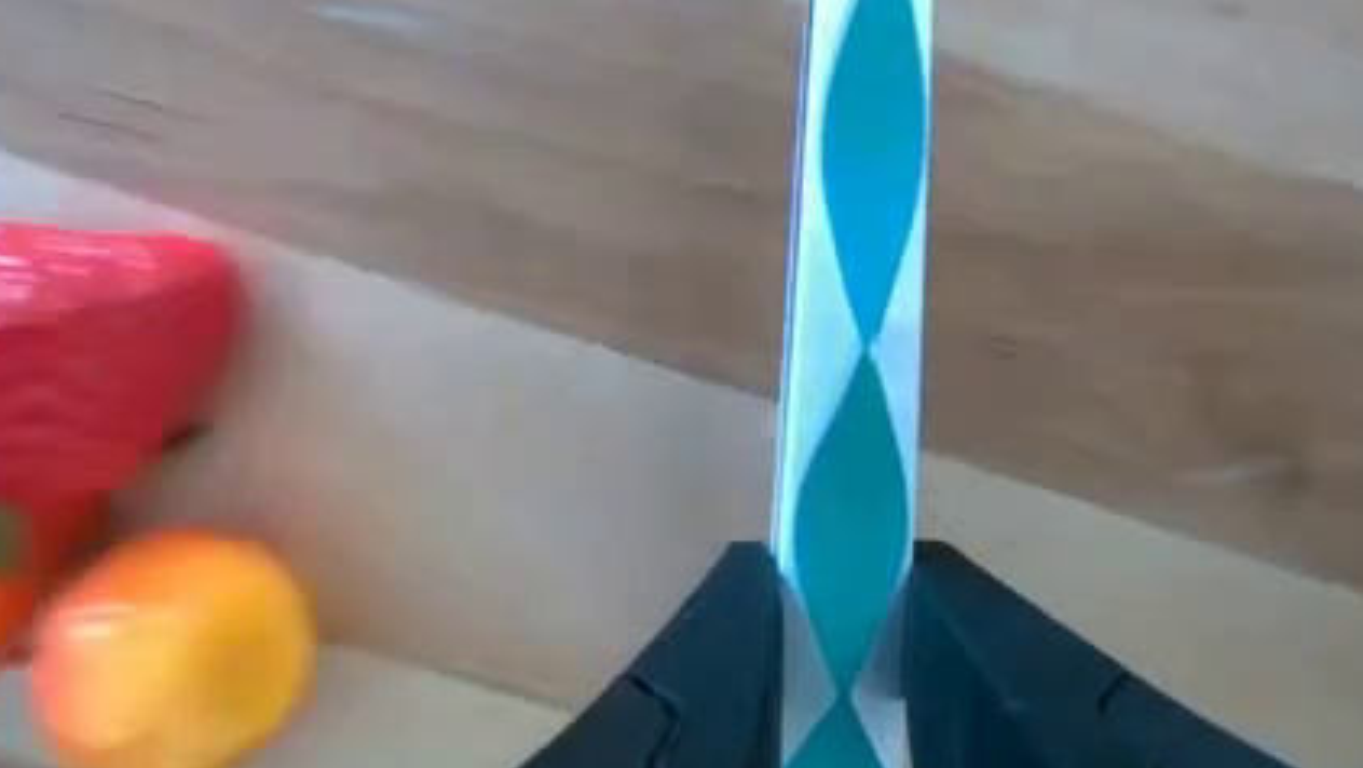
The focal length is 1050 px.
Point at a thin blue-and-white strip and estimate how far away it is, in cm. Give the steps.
Pixel: (853, 241)
Opposite edges: (786, 306), (919, 311)
Size in the image = sqrt((919 - 786)^2 + (311 - 306)^2) = 133 px
Real size: about 1.2 cm
Distance = focal length * real size / size in the image = 1050 * 1.2 / 133 = 9.5 cm
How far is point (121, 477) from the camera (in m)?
0.113
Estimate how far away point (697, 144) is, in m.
0.113
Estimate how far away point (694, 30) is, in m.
0.109
